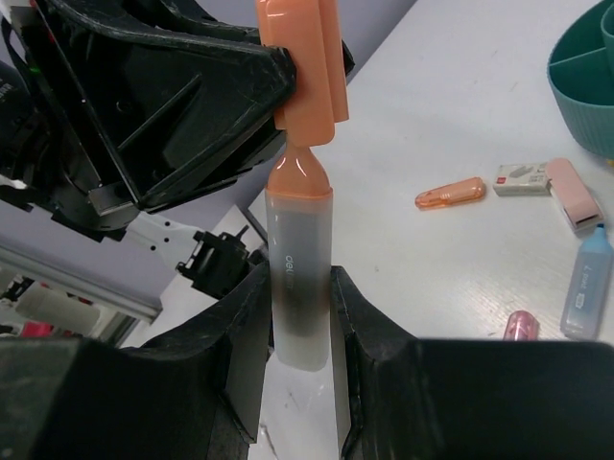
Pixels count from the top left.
Range to the spot at pixel [584, 282], in m? Around 0.306 m
Which has the lower depth value, the cap @ [299, 67] or the white eraser @ [521, 178]? The cap
Say the depth of the spot at pixel [507, 413]. (in m) Around 0.030 m
